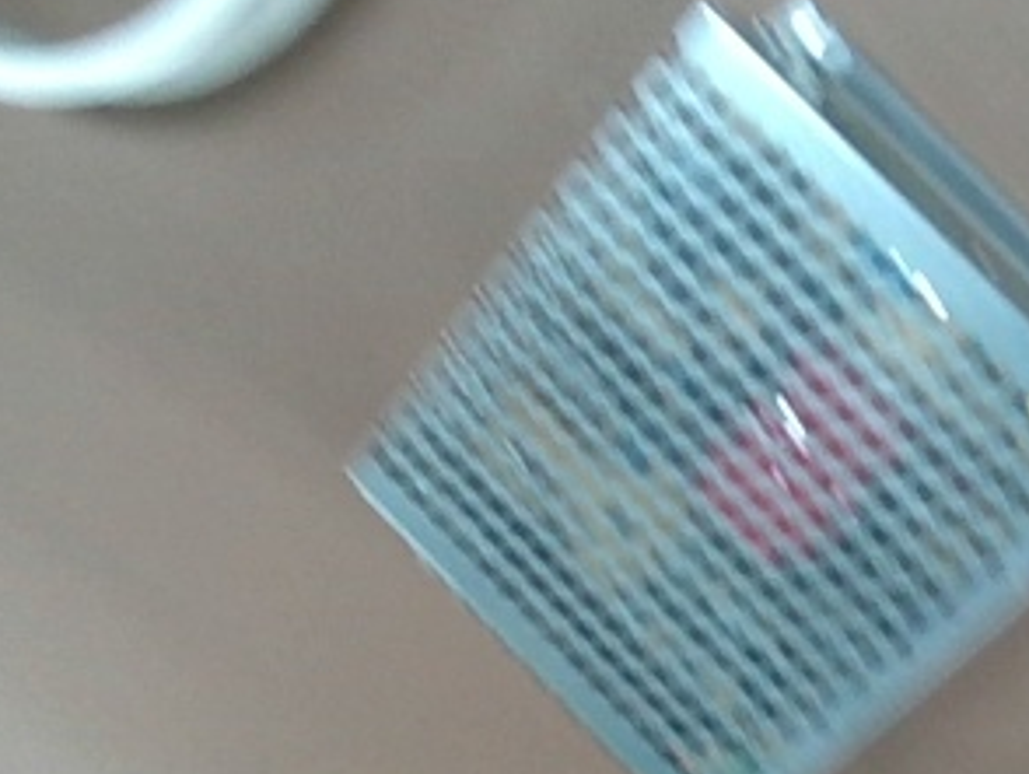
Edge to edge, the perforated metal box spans 11.9 cm.
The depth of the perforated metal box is 22.4 cm.
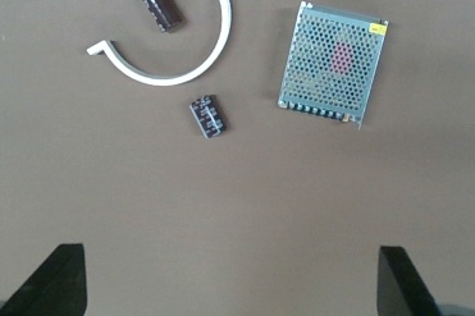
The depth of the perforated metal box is 56.2 cm.
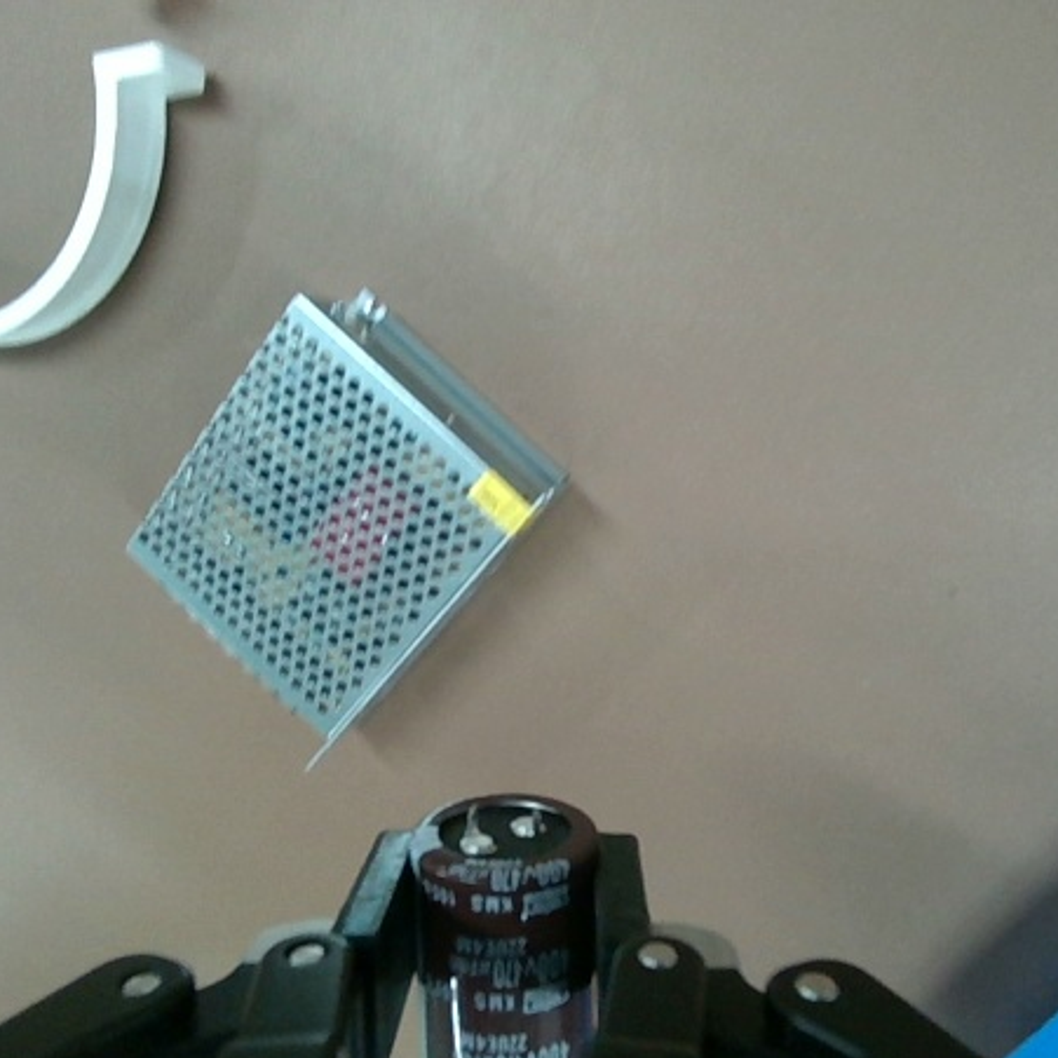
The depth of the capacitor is 13.2 cm.
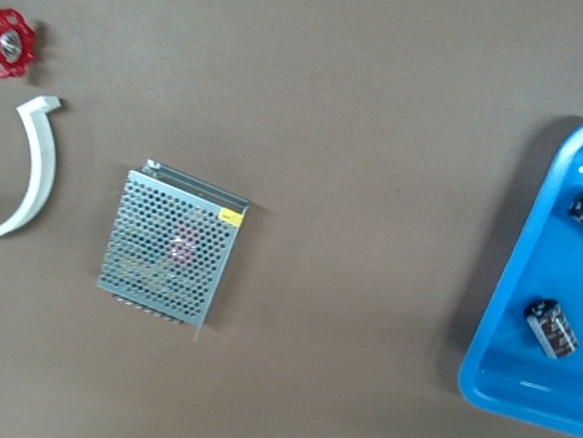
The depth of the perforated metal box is 40.4 cm.
